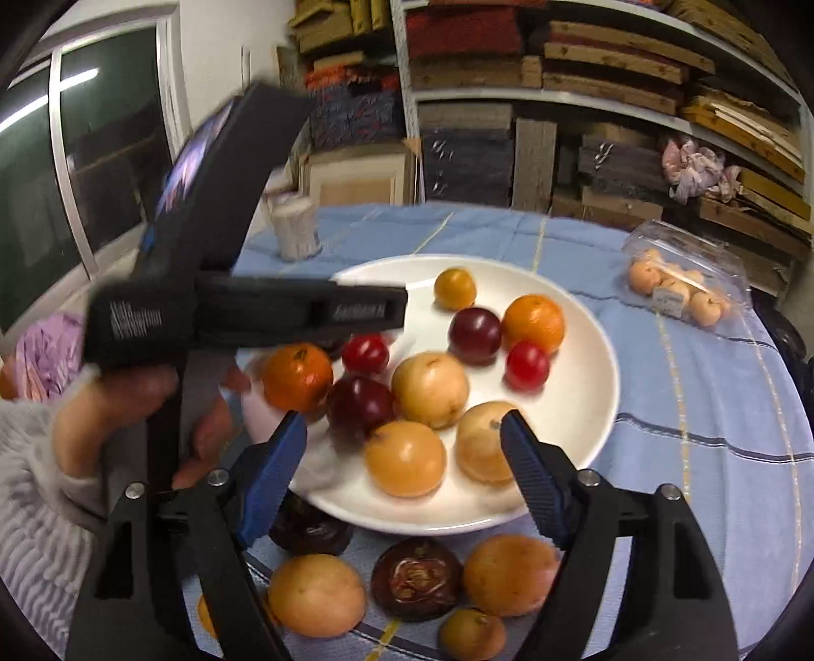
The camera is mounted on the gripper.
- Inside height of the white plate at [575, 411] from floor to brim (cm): 3.2
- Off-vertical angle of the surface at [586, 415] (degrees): 41
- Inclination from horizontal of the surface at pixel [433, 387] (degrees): 33
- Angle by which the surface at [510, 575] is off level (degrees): 12
